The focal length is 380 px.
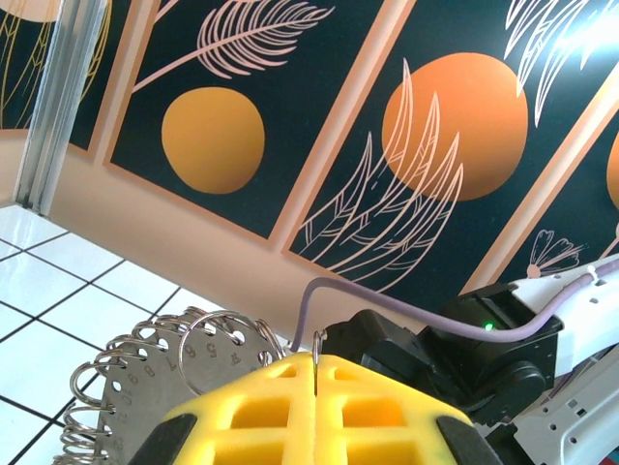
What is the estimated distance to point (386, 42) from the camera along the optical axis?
0.577 metres

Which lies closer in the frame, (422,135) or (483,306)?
(483,306)

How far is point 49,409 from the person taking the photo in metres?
0.356

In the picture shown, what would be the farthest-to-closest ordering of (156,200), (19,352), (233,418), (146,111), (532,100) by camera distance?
(156,200), (146,111), (532,100), (19,352), (233,418)

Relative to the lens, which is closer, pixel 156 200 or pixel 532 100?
pixel 532 100

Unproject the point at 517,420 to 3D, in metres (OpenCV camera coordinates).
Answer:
(0.224, 0.198, 0.403)

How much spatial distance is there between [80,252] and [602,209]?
0.840 metres

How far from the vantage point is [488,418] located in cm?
26.7

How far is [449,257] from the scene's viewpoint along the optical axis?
670mm

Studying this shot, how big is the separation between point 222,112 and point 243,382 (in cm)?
61.2

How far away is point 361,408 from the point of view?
0.072 metres

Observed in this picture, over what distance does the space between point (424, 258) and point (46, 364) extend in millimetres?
560

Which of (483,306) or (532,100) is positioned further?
(532,100)

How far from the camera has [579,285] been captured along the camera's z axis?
29.6 centimetres

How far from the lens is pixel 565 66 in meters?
0.566

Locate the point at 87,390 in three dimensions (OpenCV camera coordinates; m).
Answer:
(-0.227, 0.161, 0.390)

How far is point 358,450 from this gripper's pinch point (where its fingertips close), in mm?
36

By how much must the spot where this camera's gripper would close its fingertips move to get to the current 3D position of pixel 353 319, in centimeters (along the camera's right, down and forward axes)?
(3.2, 2.8, 18.9)

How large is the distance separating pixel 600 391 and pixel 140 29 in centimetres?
76.1

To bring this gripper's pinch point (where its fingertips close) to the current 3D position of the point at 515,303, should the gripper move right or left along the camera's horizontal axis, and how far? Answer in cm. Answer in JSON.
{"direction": "right", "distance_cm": 16.2}

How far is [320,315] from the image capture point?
713 millimetres

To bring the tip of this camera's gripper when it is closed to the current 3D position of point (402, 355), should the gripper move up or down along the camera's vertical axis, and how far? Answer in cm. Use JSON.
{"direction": "down", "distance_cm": 4.7}

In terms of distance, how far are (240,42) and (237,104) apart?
3.65 inches

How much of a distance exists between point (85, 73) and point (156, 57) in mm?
122

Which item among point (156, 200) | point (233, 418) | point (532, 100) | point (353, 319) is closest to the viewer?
point (233, 418)

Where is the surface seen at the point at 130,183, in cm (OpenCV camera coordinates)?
(-31.5, -9.0, 67.6)

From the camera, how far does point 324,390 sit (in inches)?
2.85
